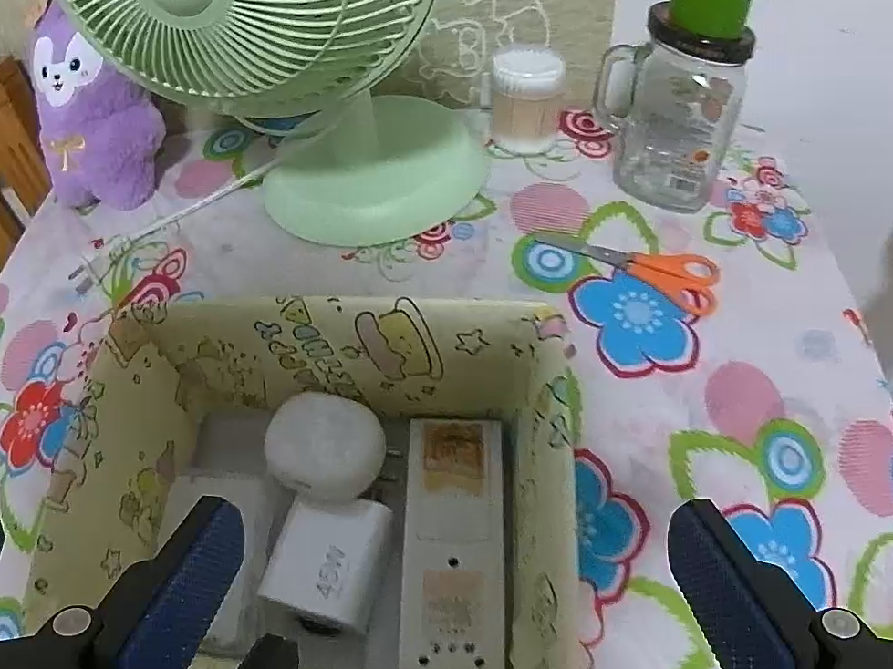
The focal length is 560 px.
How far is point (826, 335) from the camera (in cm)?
32.2
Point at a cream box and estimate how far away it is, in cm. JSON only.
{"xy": [542, 483], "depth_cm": 18.7}
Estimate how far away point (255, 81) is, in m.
0.240
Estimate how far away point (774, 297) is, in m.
0.340
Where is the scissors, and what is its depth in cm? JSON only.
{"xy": [651, 269], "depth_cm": 35.5}
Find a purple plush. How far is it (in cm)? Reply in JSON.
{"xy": [90, 128], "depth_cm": 36.0}
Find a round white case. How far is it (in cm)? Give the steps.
Position in the image: (327, 447)
Opposite edges: (265, 432), (383, 464)
Size in the image = √((383 - 265)² + (464 - 432)²) = 122 px
Actual size ≈ 5.5 cm
Depth = focal length × actual size / size in the image = 560 × 5.5 / 122 = 25.2 cm
